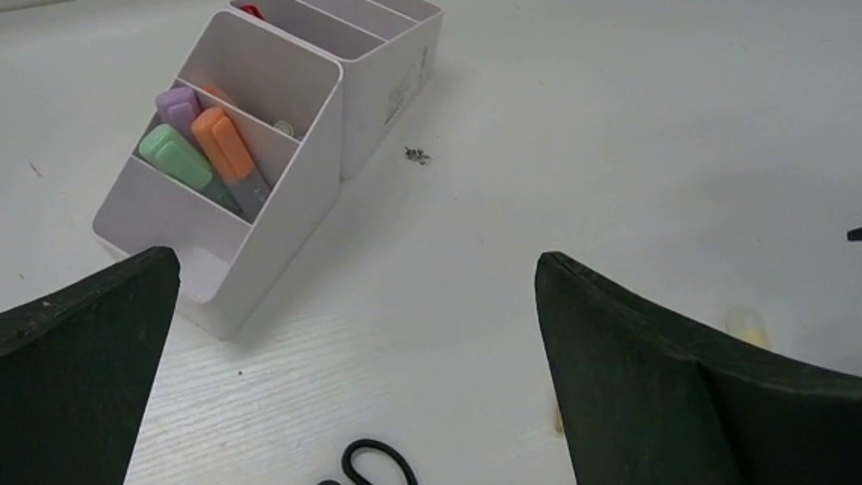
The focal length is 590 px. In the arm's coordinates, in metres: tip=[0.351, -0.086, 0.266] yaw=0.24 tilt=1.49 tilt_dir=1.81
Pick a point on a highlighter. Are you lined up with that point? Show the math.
Highlighter: pixel (218, 138)
Spot straight below the gripper: (347, 453)
Error right in the image: about -0.081 m
Error up in the image: about 0.152 m
Image right, in the arm's axes = (cos(yaw), sin(yaw)) = (cos(0.24), sin(0.24)) = (0.971, 0.238)
Image up, in the arm's axes = (-sin(yaw), cos(yaw)) = (-0.238, 0.971)
Move = error right * image right + error up * image up = -0.081 * (0.971, 0.238) + 0.152 * (-0.238, 0.971) = (-0.115, 0.128) m
Goal = tip + move = (0.351, -0.086) + (-0.115, 0.128) = (0.236, 0.042) m
Length of the move = sqrt((-0.115)^2 + 0.128^2) = 0.172 m
Lined up (within 0.02 m)? 0.172 >= 0.02, so no
